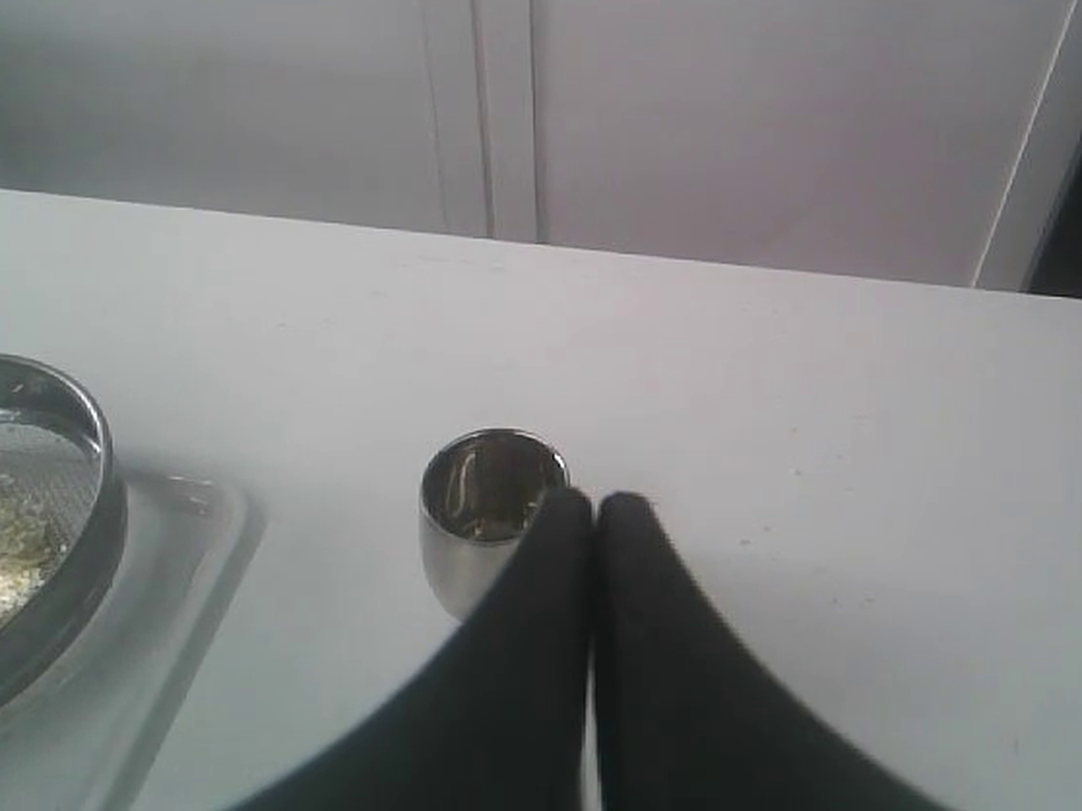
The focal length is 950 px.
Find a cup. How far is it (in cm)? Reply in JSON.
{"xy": [487, 482], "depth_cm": 48.3}
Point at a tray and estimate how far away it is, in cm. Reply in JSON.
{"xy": [74, 744], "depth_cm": 42.8}
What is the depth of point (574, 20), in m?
1.07
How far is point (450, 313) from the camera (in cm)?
66.8
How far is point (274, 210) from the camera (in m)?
1.33
